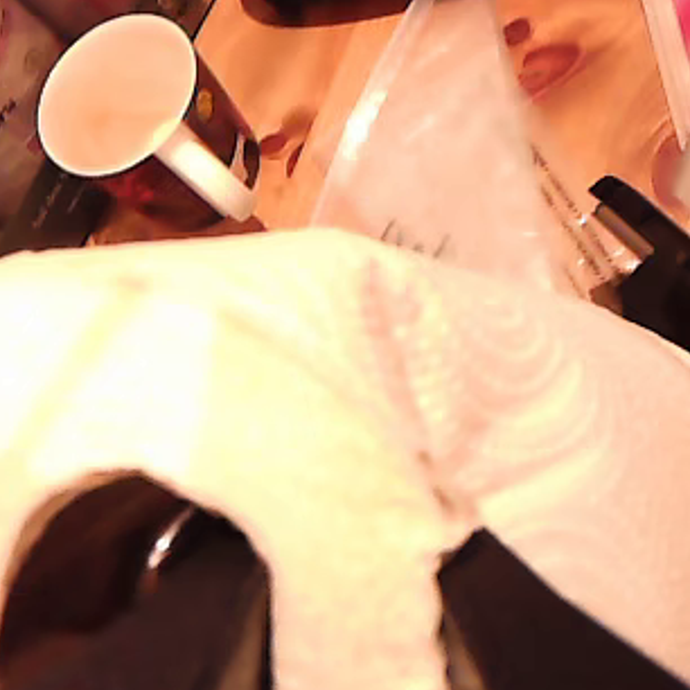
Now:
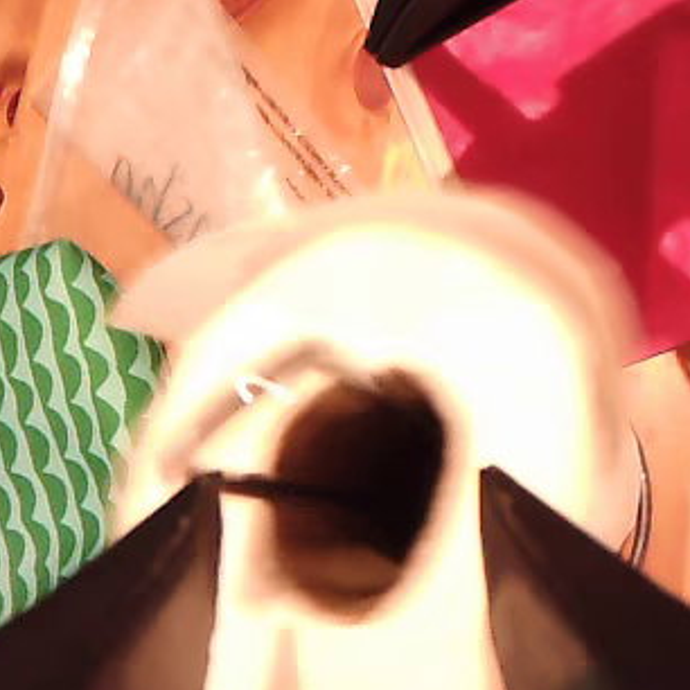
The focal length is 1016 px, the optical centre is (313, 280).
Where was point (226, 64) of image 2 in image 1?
[514, 140]
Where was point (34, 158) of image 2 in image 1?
[307, 211]
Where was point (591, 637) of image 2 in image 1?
on the gripper
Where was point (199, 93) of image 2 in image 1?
[482, 167]
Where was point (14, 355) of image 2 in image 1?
hidden
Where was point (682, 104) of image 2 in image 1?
out of view
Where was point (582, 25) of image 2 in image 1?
out of view
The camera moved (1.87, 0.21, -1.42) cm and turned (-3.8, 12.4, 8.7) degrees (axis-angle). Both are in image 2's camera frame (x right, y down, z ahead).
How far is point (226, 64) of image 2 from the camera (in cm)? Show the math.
Match in image 1: (514, 140)
Lens distortion: small
Corrected for the turn = (514, 140) rotated by (3.8, -12.4, -8.7) degrees = (265, 61)
Parallax in x = 265 - 226 = 39 px
Pixels from centre = 265 - 313 = -48 px
Depth = (focal length * move right - pixels from centre * move ahead) / parallax = (1016 * 1.87 - (-48) * (-1.42)) / 39 = (1899.92 - 68.16) / 39 = 1831.76 / 39 = 47.0 cm
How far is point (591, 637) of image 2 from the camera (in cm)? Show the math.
Match in image 1: it moves with the camera, so can't triangulate
Depth: about 8.9 cm
